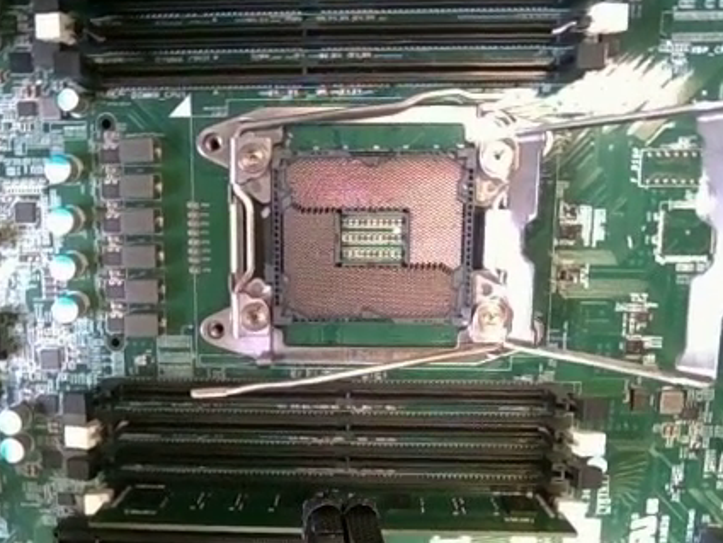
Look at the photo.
What's the distance from my viewpoint to the ram at (244, 508), in mm? Answer in a sentence.
The photo places the ram at (244, 508) at a depth of 188 mm.

Tell me if the green motherboard at (669, 218) is nearer to the camera than 90 mm.
no

The surface at (565, 75) and the green motherboard at (669, 218): distance, in mm? Answer in a sentence.
The vector from the surface at (565, 75) to the green motherboard at (669, 218) has a length of 52 mm.

Q: distance between the square metal processor socket at (373, 235) and the surface at (198, 50), in mm? Answer in a sentence.
The distance from the square metal processor socket at (373, 235) to the surface at (198, 50) is 74 mm.

How far into the scene is the square metal processor socket at (373, 235), counting from the camera, in mm? Answer in a sentence.
The square metal processor socket at (373, 235) has a depth from the camera of 201 mm.

For the log: distance between the surface at (621, 244) and the ram at (244, 508), in mm? Reply in plain English.
Straight-line distance, the surface at (621, 244) to the ram at (244, 508): 135 mm.

